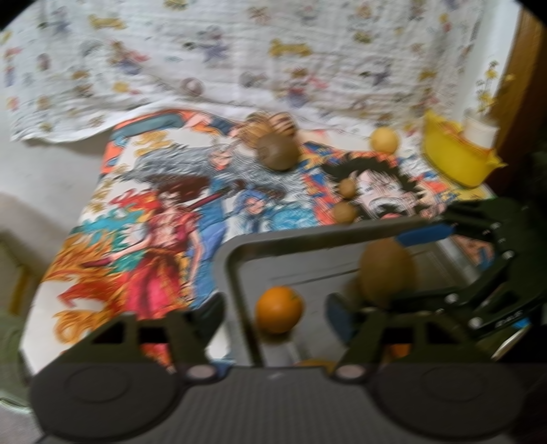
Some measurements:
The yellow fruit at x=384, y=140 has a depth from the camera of 41.3 cm.
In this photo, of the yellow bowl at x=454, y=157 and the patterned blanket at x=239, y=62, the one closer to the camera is the patterned blanket.
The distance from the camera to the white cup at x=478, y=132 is 34.7 cm.
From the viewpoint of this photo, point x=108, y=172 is 26.7 cm away.
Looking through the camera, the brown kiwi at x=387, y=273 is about 18.8 cm away.
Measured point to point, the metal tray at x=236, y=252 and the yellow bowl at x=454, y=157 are 46.3 cm apart.
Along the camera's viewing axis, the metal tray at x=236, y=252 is 21.8 cm out.
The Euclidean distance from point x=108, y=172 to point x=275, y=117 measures 25.6 cm.
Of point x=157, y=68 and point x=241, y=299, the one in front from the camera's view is point x=241, y=299.
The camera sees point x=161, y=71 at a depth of 31.6 cm.
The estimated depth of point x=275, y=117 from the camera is 36.1 cm.
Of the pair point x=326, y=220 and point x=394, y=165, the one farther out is point x=394, y=165.
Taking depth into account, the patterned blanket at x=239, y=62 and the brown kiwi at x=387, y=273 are 37.0 cm apart.
